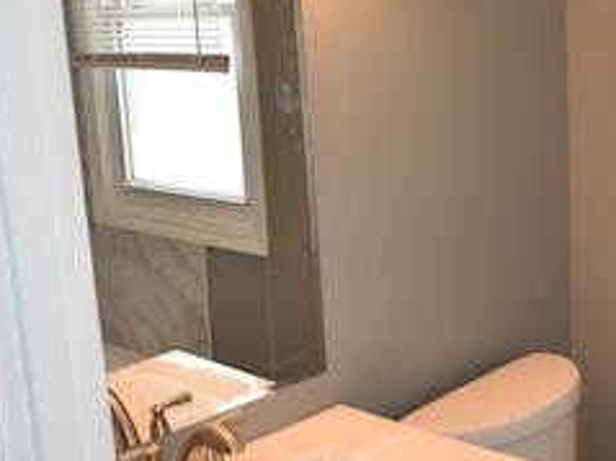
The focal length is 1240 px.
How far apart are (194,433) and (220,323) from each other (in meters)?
0.22

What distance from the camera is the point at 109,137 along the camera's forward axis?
1.76m

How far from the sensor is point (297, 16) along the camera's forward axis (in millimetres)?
1916

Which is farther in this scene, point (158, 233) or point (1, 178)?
point (158, 233)

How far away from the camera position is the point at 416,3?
2.10 metres

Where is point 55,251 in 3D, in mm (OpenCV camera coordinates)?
(-185, 16, 907)

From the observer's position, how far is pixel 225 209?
1903 millimetres

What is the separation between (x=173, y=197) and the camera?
183 cm

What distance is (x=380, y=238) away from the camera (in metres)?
2.10

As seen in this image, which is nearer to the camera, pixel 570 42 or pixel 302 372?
pixel 302 372

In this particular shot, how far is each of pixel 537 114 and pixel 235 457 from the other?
0.95 m

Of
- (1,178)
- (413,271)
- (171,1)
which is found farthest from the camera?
(413,271)

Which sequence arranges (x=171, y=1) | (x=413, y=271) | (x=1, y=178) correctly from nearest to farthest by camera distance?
(x=1, y=178), (x=171, y=1), (x=413, y=271)

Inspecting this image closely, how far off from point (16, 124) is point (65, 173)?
6cm

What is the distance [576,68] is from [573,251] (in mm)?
363

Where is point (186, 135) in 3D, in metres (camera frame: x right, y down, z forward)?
(-0.18, -0.14, 1.84)

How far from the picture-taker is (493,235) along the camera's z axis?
7.60 feet

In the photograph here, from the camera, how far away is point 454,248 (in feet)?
7.38

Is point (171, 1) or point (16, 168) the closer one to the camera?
point (16, 168)

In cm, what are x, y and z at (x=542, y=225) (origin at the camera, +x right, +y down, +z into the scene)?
(46, -1, 243)

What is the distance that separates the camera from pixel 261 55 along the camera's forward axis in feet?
6.19

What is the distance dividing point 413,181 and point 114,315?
0.62 metres

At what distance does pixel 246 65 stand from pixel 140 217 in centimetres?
28
